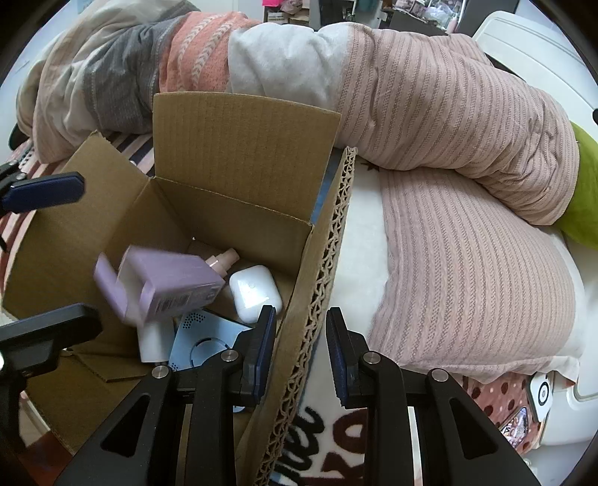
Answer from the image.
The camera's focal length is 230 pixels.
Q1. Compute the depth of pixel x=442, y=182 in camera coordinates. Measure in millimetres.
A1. Pixel x=442, y=182 sits 249 mm from the camera.

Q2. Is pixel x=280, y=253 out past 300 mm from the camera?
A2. no

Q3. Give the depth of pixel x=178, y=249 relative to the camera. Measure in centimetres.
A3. The camera is separated from pixel x=178, y=249 by 22.0 cm.

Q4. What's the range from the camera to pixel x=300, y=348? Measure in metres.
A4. Looking through the camera, pixel x=300, y=348 is about 0.082 m away.

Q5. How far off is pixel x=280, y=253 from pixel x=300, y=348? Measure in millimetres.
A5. Pixel x=300, y=348 and pixel x=280, y=253 sit about 122 mm from each other.

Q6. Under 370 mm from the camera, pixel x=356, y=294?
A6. yes

